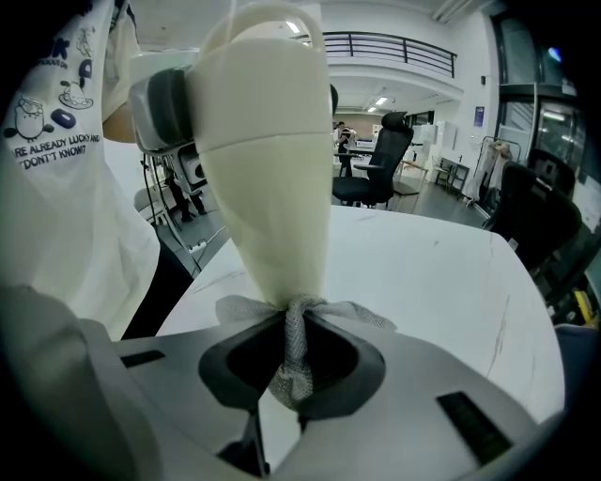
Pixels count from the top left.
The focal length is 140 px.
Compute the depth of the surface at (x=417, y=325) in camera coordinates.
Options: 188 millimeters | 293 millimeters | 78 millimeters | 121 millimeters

121 millimeters

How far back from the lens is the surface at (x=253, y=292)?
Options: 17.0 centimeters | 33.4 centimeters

17.0 centimeters

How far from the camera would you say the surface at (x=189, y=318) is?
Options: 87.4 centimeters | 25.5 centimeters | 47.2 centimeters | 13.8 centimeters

13.8 centimeters

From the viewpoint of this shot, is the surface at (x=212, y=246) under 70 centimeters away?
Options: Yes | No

No

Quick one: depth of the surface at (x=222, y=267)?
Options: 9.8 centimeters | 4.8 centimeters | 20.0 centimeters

20.0 centimeters

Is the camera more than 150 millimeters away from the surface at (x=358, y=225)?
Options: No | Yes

Yes

